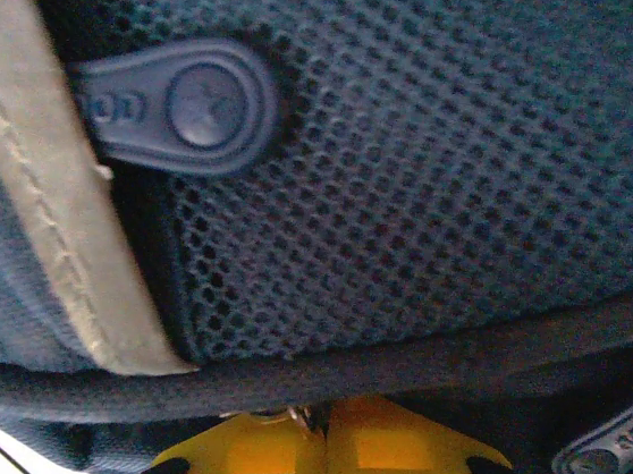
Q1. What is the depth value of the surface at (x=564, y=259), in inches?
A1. 2.4 in.

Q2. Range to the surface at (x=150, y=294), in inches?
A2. 2.5 in.

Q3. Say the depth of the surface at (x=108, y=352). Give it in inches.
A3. 2.5 in.

